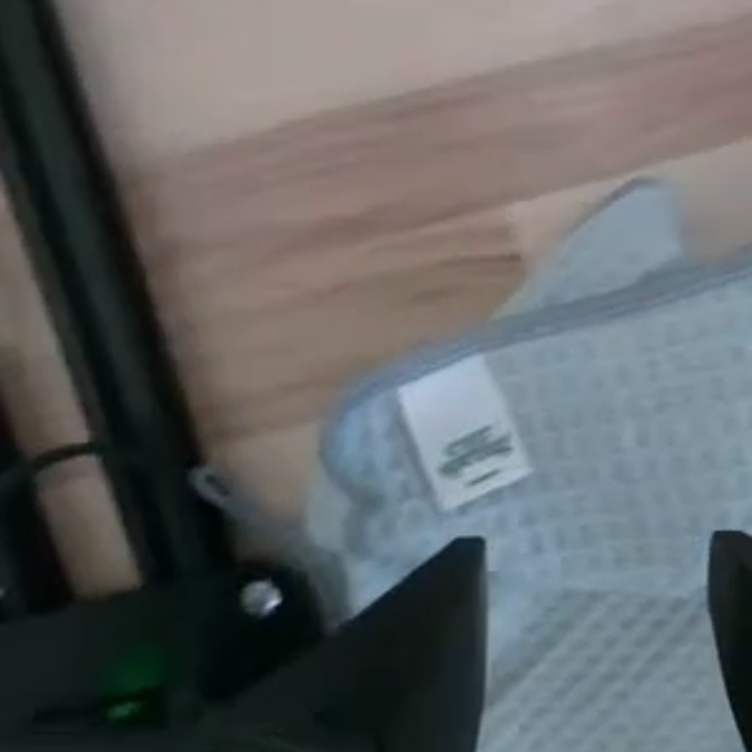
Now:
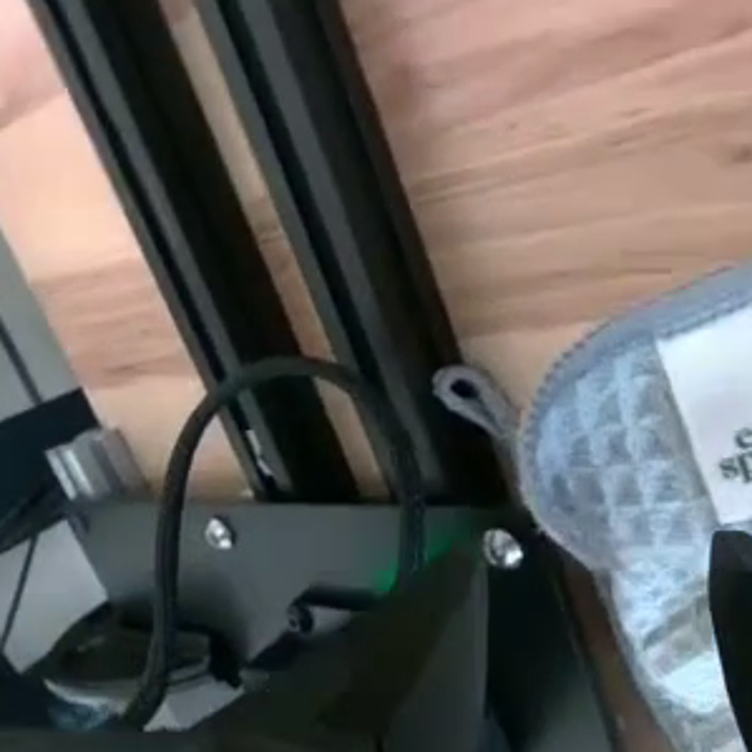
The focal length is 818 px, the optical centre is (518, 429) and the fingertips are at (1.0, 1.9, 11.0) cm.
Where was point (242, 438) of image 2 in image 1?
out of view
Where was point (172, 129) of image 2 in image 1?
out of view
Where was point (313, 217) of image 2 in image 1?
[96, 338]
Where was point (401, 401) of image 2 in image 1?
[161, 495]
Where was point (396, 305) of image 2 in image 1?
[165, 411]
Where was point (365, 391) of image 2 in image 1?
[129, 489]
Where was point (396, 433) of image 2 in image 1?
[153, 526]
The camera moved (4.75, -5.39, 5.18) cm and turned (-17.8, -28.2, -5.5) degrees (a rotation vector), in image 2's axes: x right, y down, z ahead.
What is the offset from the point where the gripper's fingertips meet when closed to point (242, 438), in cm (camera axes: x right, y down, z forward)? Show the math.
Match in image 1: out of view, so can't triangulate
Estimated depth ≈ 22.4 cm
Right of the camera = (x - centre x) · depth / focal length = (242 - 518) · 22.4 / 818 = -7.6 cm
Down from the camera = (y - centre y) · depth / focal length = (438 - 429) · 22.4 / 818 = 0.2 cm
Offset = (right, down, depth) - fingertips = (-7.6, 0.2, 22.4) - (1.0, 1.9, 11.0) = (-8.6, -1.7, 11.4) cm
If I closed now, would that point be between the fingertips? no
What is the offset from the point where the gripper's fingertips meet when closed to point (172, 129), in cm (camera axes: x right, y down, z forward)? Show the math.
Match in image 1: out of view, so can't triangulate
Estimated depth ≈ 19.5 cm
Right of the camera = (x - centre x) · depth / focal length = (172 - 518) · 19.5 / 818 = -8.2 cm
Down from the camera = (y - centre y) · depth / focal length = (129 - 429) · 19.5 / 818 = -7.2 cm
Offset = (right, down, depth) - fingertips = (-8.2, -7.2, 19.5) - (1.0, 1.9, 11.0) = (-9.2, -9.1, 8.5) cm
If I closed now, would that point be between the fingertips? no
